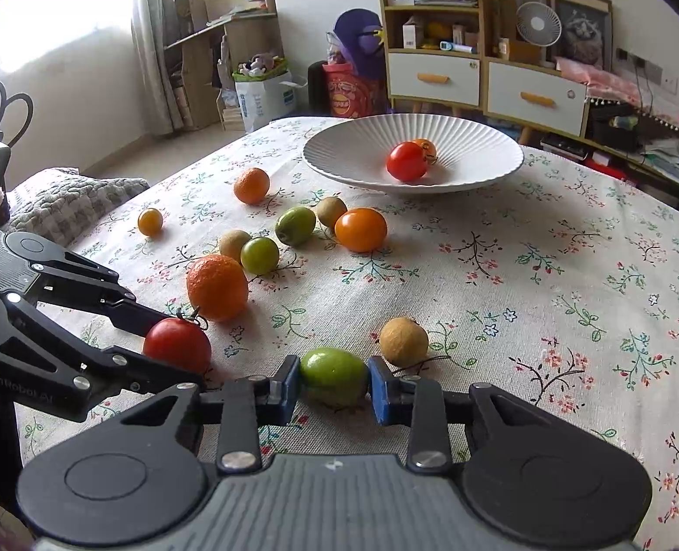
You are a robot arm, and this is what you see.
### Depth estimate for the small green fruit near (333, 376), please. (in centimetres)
That's 13.2 centimetres.

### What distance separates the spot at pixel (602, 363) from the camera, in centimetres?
The depth is 13.8 centimetres.

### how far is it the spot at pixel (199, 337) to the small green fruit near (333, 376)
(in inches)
I'd say 2.9 inches.

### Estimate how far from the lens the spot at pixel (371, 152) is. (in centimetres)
It's 32.9 centimetres away.

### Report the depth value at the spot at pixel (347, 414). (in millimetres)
Roughly 143 millimetres from the viewpoint.

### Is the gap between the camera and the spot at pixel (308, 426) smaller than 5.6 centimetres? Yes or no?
No

